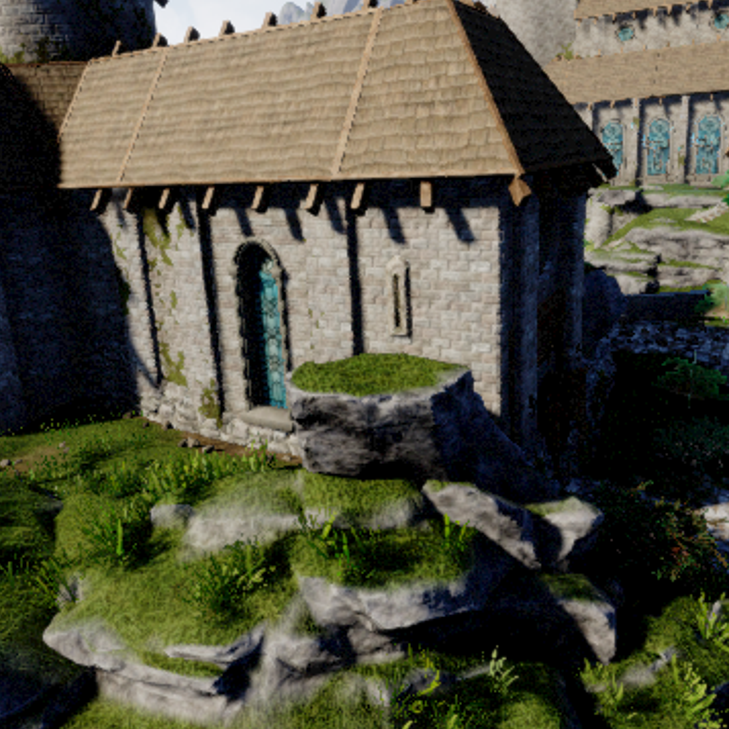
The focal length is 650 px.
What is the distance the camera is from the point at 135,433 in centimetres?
1610

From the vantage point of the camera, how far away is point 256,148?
13.0 metres

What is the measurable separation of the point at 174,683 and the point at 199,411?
27.5 ft

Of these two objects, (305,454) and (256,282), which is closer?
(305,454)

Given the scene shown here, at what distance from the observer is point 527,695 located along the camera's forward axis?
9053 millimetres

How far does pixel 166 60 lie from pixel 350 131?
646 centimetres

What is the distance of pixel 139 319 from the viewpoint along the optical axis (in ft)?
53.3

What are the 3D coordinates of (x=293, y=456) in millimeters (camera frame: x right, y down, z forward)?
(-1599, 1974, 14685)

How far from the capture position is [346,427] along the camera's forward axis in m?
9.58

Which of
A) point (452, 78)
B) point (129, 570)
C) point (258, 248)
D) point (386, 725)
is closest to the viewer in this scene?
point (386, 725)

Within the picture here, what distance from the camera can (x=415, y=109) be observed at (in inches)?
449

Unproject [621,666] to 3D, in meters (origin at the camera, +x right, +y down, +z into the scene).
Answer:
(3.82, 4.44, 10.15)

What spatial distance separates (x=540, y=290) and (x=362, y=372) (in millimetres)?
5784

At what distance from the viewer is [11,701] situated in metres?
8.54

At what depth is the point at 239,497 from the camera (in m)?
10.1

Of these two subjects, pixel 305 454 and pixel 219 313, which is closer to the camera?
pixel 305 454

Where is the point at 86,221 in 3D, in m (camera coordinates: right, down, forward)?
(-7.18, -3.74, 16.55)

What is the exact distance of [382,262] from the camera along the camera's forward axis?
40.9ft

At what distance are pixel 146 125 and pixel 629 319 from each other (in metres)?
18.2

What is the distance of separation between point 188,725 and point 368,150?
928cm

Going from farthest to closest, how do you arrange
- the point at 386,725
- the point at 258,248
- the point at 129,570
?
the point at 258,248, the point at 129,570, the point at 386,725

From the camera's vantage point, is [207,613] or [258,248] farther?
[258,248]

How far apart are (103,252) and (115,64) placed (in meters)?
4.89
